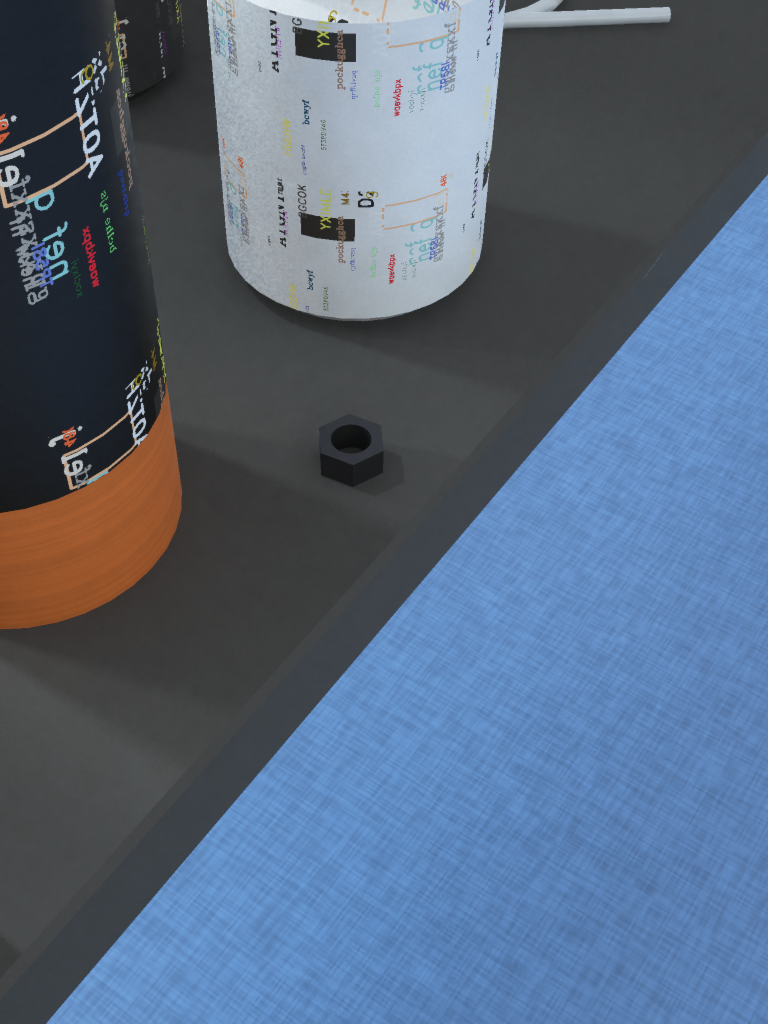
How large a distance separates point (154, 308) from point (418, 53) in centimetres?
9.2

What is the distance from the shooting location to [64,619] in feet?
1.00

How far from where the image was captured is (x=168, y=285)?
0.39m

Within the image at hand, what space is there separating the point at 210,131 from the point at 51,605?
20.8cm

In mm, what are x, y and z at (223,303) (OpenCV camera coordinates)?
(-47, -61, 381)

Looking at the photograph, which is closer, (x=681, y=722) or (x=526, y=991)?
(x=526, y=991)

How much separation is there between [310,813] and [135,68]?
0.69m

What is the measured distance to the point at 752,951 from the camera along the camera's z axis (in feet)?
3.11

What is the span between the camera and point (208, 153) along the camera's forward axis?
432mm

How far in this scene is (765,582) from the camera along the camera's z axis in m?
1.18

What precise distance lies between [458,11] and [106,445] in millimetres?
134

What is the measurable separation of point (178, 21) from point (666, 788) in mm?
763

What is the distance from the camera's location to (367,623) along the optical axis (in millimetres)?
328

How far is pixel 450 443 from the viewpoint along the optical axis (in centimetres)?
34.5

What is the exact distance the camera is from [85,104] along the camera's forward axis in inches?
8.87

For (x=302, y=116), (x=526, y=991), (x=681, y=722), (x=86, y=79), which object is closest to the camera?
(x=86, y=79)

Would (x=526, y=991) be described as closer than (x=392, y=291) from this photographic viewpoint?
No

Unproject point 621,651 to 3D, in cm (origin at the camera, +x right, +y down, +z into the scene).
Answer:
(20.5, 12.0, 112.4)

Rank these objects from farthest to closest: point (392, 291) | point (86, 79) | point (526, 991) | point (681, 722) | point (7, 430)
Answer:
point (681, 722) → point (526, 991) → point (392, 291) → point (7, 430) → point (86, 79)

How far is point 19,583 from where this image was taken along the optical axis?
0.29m

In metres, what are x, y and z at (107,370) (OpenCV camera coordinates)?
(-0.056, -0.029, 0.264)

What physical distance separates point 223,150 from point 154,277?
50 millimetres
